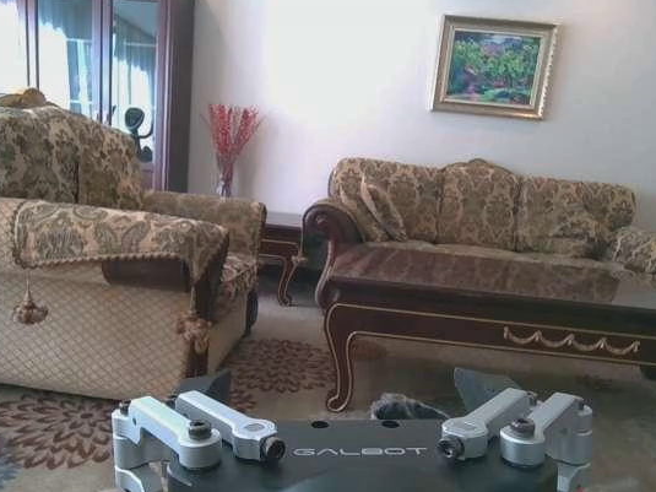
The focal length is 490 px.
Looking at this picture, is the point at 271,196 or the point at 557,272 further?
the point at 271,196

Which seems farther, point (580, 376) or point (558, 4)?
point (558, 4)

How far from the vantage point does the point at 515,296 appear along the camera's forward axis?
1624 millimetres

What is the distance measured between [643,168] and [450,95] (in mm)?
1499

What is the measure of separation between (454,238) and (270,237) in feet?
4.268

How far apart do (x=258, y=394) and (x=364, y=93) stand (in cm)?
253.6

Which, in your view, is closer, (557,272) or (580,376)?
(557,272)

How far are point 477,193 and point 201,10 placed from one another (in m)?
2.419

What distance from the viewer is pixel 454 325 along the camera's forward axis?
1.680 metres

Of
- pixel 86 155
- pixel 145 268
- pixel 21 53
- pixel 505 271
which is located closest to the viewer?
pixel 145 268

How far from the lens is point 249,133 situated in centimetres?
364.9

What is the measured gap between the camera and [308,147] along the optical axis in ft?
12.183

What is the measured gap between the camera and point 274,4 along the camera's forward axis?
3594mm

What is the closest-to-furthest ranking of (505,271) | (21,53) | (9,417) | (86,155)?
(9,417)
(86,155)
(505,271)
(21,53)

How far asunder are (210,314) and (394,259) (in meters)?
0.844

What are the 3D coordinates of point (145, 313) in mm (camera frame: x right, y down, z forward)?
(-593, 219, 1547)

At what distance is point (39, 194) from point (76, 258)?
15.64 inches

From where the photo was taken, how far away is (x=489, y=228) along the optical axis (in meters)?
3.376

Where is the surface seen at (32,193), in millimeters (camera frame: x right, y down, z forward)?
(-966, -172, 1562)

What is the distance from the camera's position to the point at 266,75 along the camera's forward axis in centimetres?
366.1

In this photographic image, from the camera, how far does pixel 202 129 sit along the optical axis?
373.2 centimetres

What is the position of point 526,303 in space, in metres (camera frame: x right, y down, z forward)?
(0.668, 0.195, 1.627)

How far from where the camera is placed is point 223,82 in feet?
12.080
